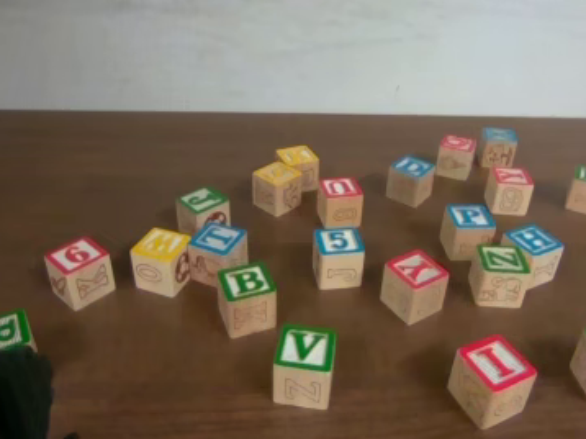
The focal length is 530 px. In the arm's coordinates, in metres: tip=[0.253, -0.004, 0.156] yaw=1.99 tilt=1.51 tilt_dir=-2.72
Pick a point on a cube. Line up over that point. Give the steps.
Cube: pixel (493, 372)
Going straight down, the gripper lands: below the picture
Error right in the picture ≈ 0.097 m
Error up in the picture ≈ 0.121 m
Picture right, in the arm's axes = (cos(yaw), sin(yaw)) = (cos(1.99), sin(1.99)) = (-0.407, 0.913)
Picture up, in the arm's axes = (-sin(yaw), cos(yaw)) = (-0.913, -0.407)
Move = error right × picture right + error up × picture up = 0.097 × (-0.407, 0.913) + 0.121 × (-0.913, -0.407) = (-0.150, 0.039) m
Goal = tip + move = (0.253, -0.004) + (-0.150, 0.039) = (0.103, 0.035) m
Length of the move = √((-0.150)² + 0.039²) = 0.155 m
Lined up before moving (within 0.02 m)? 0.155 ≥ 0.02, so no
